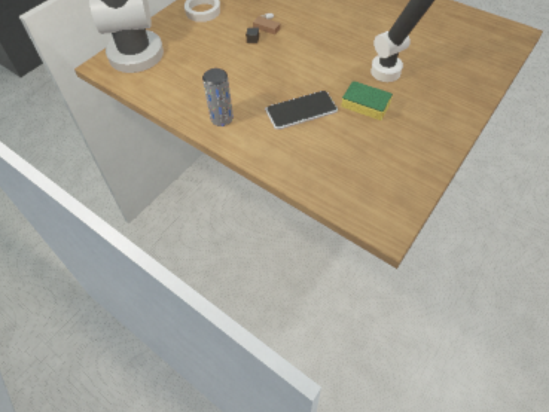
How much farther the spot at pixel <188, 14> is than the sponge seen at <366, 100> from the camera: 23 cm.
Judging by eye, the spot at pixel <18, 289> is 183 cm from the camera.
The distance from the phone seen at <301, 109> to the spot at pixel <18, 289> is 137 cm.
The can seen at <217, 97> lies at roughly 98 cm from the camera.
Relative to the camera, the phone seen at <301, 109> sits at a depth of 107 cm.
From where the picture was taken, the spot at pixel <220, 106> is about 100 cm away.
The range from the camera to the spot at pixel <107, 371> is 166 cm.
From where the picture was taken, the spot at pixel <145, 177> is about 189 cm away.
